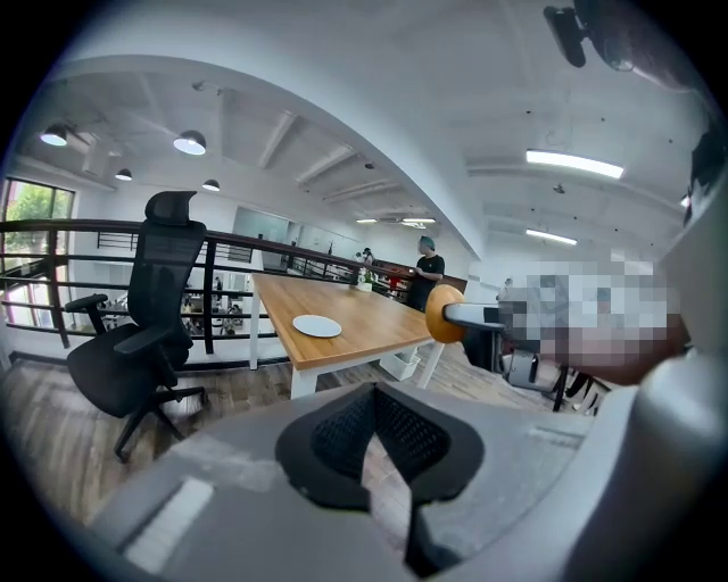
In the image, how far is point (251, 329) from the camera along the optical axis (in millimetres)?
1087

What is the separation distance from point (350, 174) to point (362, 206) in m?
1.973

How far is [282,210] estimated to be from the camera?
5.894 metres

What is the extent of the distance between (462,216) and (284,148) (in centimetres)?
495.8

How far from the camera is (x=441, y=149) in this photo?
6.841ft

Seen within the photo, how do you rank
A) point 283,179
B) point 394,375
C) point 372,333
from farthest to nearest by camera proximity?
point 283,179 → point 394,375 → point 372,333

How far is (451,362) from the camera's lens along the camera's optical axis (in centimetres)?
221.2

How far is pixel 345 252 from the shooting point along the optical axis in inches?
284.44

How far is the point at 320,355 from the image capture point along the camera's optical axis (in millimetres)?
395

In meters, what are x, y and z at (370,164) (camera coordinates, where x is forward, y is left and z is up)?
(2.733, -0.064, 2.392)

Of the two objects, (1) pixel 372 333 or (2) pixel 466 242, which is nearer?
(1) pixel 372 333

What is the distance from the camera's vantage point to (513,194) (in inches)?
107.21

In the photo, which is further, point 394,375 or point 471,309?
point 394,375

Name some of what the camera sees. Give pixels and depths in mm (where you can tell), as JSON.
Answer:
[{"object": "food", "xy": [439, 315], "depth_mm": 226}, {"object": "dark railing", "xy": [239, 244]}]

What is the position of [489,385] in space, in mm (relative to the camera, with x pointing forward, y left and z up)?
(1693, -1509, -1142)

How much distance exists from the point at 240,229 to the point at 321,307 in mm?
7129

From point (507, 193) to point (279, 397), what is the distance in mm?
4991

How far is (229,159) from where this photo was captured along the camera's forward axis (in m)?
3.928
